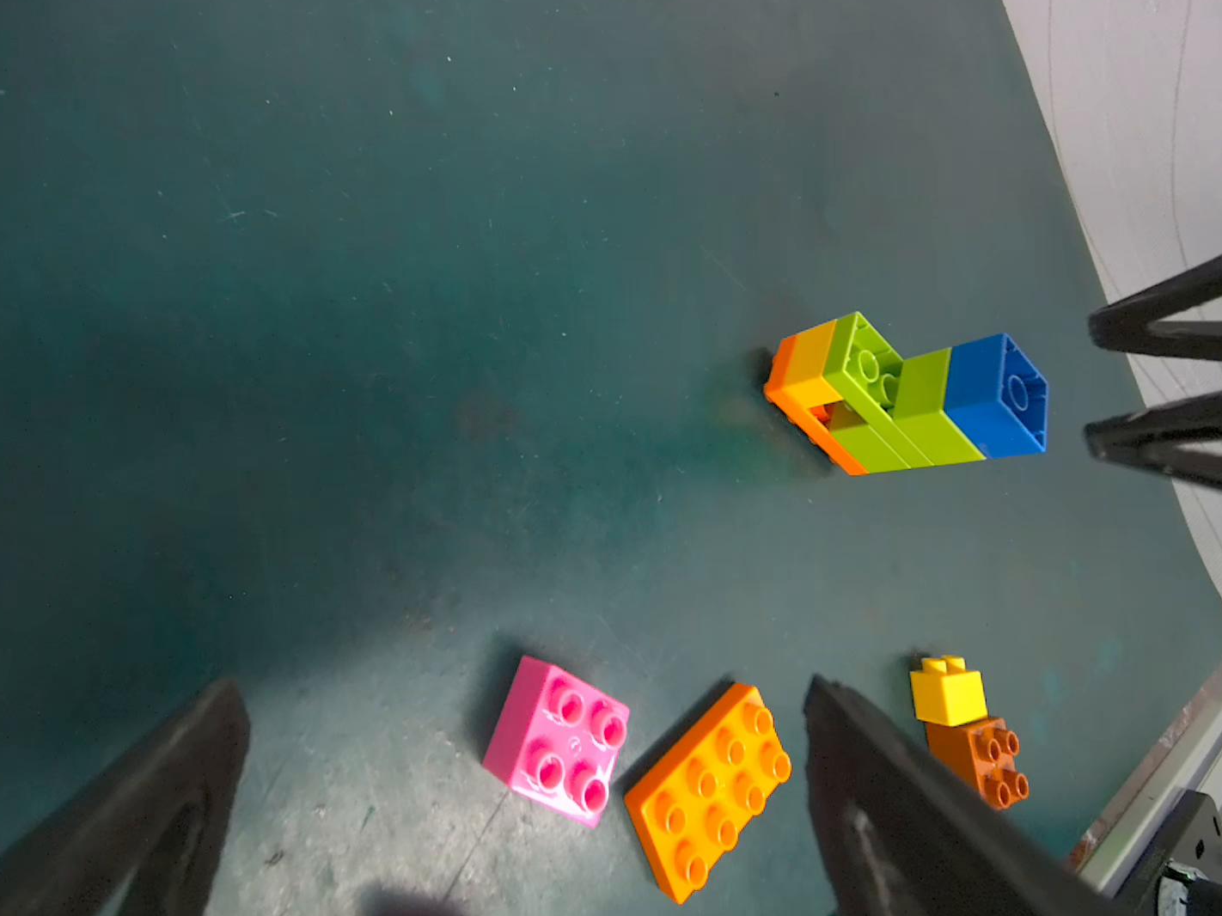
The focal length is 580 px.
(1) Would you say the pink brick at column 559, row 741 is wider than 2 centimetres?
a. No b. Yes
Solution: b.
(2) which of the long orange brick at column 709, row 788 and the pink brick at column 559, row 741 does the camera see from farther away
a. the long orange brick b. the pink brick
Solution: a.
